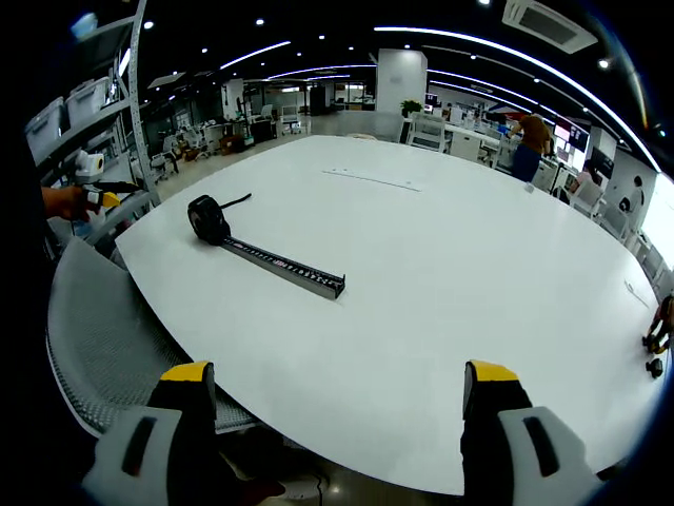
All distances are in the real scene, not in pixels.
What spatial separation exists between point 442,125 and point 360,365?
3002mm

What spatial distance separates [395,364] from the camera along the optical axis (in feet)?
0.71

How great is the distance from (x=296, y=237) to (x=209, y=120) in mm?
5938

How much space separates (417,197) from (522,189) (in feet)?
2.14

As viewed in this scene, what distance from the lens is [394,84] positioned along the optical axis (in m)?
4.27

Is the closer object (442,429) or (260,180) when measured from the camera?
(442,429)

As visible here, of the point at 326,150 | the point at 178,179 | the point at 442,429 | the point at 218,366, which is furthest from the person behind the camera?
the point at 178,179

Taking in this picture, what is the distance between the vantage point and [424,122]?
2.36 meters

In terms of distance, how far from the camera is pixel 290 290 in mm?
296

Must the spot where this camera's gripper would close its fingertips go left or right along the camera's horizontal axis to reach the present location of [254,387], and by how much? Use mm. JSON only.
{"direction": "left", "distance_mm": 94}

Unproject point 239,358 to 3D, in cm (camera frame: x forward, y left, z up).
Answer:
(21.7, 11.5, -11.2)

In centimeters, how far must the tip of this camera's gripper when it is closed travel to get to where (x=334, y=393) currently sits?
9.9

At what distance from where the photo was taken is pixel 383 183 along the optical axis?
0.58 meters

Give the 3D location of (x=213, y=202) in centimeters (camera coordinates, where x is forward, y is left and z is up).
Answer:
(34.6, 23.0, 10.4)

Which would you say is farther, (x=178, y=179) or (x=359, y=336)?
(x=178, y=179)

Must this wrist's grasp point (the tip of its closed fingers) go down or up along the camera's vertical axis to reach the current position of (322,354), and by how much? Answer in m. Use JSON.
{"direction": "down", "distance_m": 0.041}

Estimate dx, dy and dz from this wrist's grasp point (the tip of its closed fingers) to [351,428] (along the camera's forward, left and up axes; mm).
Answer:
(40, -6, -96)

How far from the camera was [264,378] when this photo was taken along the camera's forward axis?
20.2 cm

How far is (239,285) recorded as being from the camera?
0.987ft

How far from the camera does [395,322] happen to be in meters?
0.26

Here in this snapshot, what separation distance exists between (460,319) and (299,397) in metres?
0.22

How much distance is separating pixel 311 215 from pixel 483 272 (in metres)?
0.34

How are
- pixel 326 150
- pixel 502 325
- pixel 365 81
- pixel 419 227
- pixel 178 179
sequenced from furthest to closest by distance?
1. pixel 365 81
2. pixel 178 179
3. pixel 326 150
4. pixel 419 227
5. pixel 502 325

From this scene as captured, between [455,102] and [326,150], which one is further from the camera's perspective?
[455,102]

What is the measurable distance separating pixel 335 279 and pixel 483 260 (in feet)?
0.89

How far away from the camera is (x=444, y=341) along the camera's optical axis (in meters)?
0.23

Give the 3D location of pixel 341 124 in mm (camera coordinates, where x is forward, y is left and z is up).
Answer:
(1248, -8, 873)
